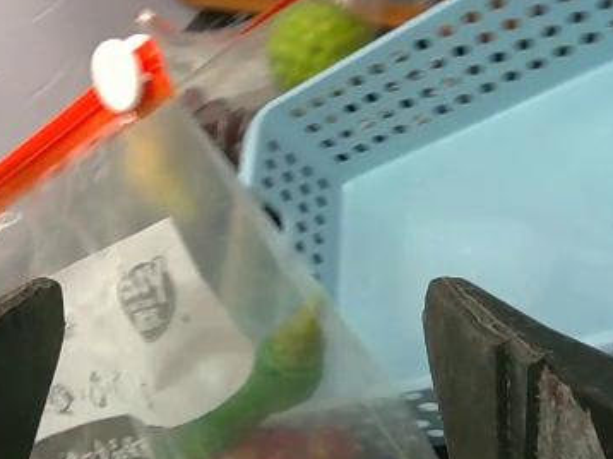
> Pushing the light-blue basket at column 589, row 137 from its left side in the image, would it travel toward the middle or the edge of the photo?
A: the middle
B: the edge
B: the edge
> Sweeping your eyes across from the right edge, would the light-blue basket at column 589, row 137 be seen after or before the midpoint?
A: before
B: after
A: before
